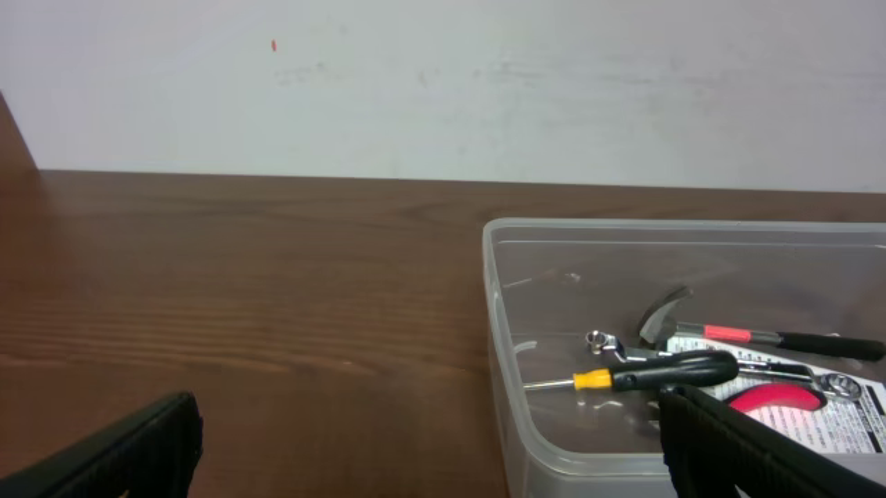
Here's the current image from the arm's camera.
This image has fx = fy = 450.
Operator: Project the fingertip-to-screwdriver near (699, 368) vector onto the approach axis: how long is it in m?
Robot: Close to 0.143 m.
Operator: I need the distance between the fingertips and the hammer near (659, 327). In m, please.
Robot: 0.268 m from the fingertips.
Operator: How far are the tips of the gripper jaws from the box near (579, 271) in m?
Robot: roughly 0.237 m
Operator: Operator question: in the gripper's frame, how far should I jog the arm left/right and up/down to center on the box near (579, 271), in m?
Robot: The gripper should go 0.093 m right and 0.079 m down.
